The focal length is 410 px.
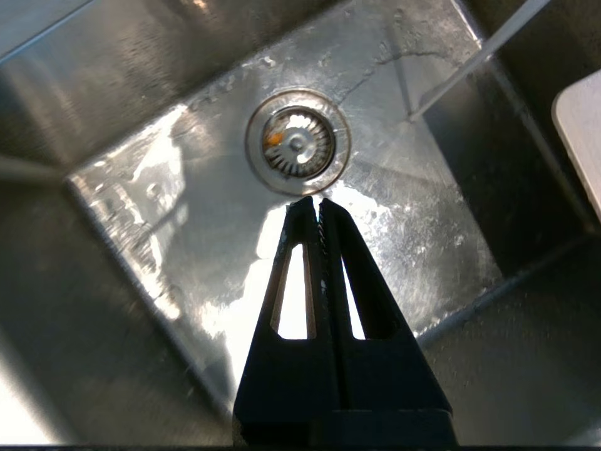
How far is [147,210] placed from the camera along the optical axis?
45.2cm

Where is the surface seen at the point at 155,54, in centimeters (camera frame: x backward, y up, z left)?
(-32.5, 13.7, 11.7)

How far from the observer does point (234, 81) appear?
444mm

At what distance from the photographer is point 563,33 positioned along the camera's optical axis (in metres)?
0.39

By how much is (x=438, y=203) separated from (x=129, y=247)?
0.35 m

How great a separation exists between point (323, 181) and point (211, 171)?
126 millimetres

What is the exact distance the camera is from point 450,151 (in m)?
0.47

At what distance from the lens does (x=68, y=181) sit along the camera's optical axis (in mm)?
430

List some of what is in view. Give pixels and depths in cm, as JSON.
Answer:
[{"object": "drain", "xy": [297, 141], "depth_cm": 45.1}]

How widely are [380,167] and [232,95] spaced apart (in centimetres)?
18.3

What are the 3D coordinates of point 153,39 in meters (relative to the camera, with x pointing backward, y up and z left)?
(-0.305, 0.140, 0.111)

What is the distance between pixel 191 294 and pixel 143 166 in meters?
0.15

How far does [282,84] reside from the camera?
44.9 centimetres

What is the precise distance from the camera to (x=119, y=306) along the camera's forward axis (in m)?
0.40

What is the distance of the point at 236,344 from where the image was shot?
1.480 ft
